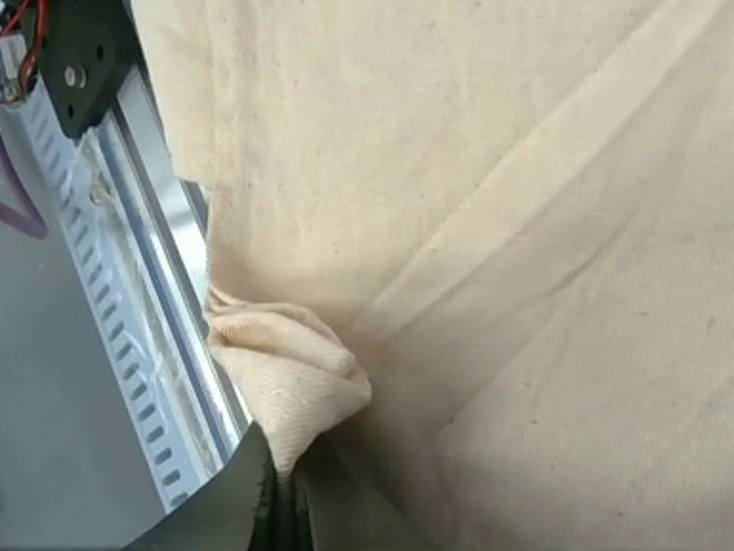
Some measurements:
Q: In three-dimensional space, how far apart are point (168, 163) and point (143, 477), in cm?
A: Looks like 15.9 cm.
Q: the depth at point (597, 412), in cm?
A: Maybe 13.7 cm.
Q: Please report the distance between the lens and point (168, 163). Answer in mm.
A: That's 306 mm.
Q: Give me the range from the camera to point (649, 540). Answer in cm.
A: Close to 13.2 cm.
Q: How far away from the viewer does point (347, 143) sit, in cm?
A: I'd say 15.4 cm.
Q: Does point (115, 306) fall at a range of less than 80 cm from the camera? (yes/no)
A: Yes
